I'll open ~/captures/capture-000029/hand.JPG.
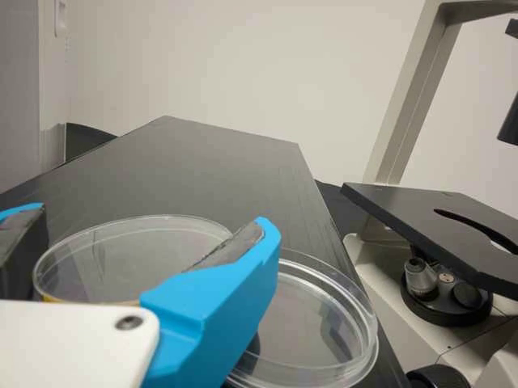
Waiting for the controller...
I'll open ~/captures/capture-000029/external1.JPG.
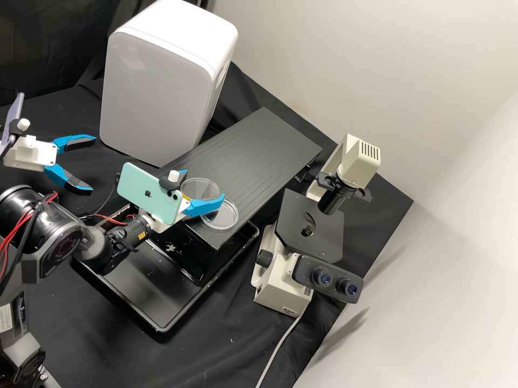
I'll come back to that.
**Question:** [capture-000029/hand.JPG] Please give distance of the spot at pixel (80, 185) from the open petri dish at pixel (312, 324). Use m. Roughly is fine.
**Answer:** Straight line: 0.22 metres.

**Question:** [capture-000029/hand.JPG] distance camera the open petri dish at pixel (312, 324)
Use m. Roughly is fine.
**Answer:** Estimated at 0.18 metres.

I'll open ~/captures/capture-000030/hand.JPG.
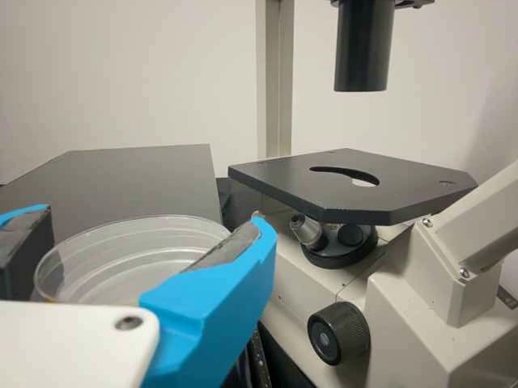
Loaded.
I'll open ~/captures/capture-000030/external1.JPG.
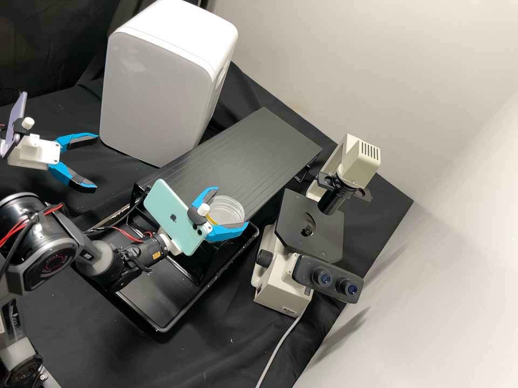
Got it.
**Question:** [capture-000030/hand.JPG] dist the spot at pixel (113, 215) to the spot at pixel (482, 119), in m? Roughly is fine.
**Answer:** I get 0.70 metres.

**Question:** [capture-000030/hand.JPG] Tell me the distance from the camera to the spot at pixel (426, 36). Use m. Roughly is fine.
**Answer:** I'd estimate 0.76 metres.

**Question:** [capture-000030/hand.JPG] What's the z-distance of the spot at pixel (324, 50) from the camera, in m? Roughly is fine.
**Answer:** It's roughly 0.98 metres from the lens.

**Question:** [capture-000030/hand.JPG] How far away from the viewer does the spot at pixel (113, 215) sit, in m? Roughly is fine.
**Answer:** 0.34 metres or so.

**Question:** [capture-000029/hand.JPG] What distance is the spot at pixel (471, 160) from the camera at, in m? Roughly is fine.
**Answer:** About 1.02 metres.

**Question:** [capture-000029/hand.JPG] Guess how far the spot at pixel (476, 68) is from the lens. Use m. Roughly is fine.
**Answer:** Close to 0.94 metres.

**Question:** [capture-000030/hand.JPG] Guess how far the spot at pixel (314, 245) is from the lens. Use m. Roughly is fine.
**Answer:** Maybe 0.35 metres.

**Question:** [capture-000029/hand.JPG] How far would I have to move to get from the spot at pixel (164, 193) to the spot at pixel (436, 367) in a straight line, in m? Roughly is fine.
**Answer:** That's roughly 0.27 metres.

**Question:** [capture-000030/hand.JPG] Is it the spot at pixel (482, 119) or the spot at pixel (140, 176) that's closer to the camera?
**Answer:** The spot at pixel (140, 176).

